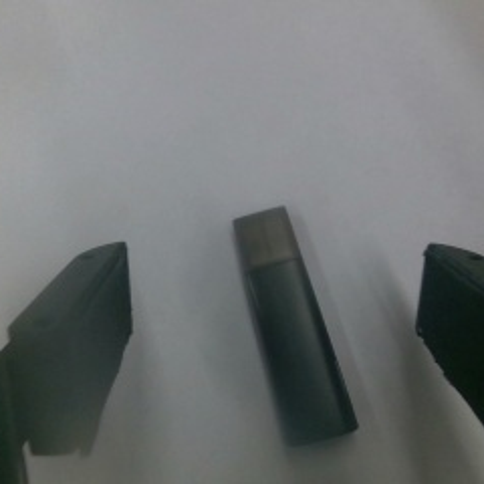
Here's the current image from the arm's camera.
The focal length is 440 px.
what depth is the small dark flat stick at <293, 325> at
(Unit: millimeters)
The camera sees the small dark flat stick at <293, 325> at a depth of 116 mm.
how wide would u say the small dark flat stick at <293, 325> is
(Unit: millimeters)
The physical width of the small dark flat stick at <293, 325> comes out to 18 mm.
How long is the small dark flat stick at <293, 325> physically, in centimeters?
Tip to tip, the small dark flat stick at <293, 325> measures about 6.3 cm.
